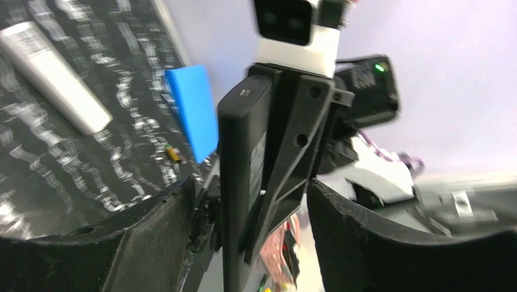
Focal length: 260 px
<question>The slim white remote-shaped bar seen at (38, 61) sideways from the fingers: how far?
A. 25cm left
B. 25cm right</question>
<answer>A</answer>
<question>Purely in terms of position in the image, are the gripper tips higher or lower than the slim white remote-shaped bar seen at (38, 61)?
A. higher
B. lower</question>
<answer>B</answer>
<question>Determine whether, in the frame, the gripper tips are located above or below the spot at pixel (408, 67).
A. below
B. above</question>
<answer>A</answer>
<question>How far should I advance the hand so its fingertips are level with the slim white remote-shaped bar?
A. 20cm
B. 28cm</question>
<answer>A</answer>
